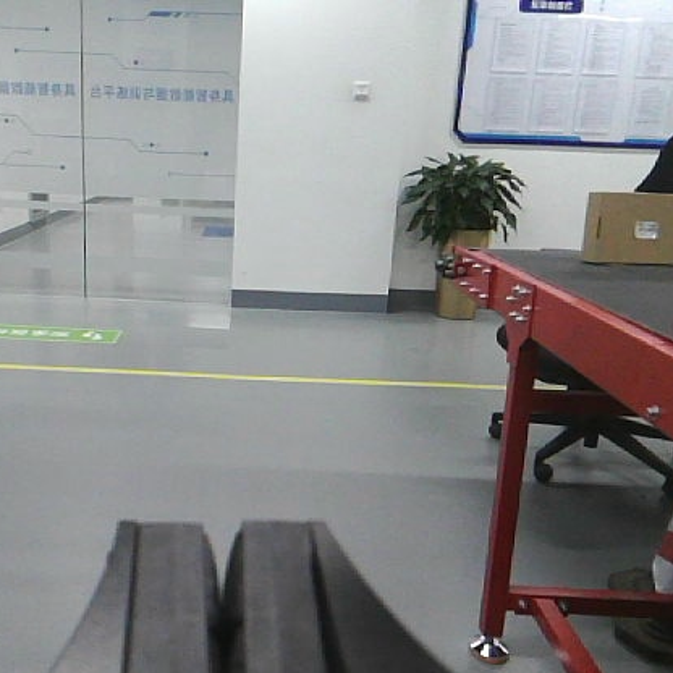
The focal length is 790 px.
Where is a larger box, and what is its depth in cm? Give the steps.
Pixel: (633, 227)
Opposite edges: (641, 262), (643, 193)
Apparent size = sqrt((643 - 641)^2 + (262 - 193)^2) = 69 px
Actual size ≈ 14.7 cm
Depth = focal length * actual size / apparent size = 790 * 14.7 / 69 = 168.3 cm
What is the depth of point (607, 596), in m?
1.616
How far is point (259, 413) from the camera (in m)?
3.011
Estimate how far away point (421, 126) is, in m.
4.761
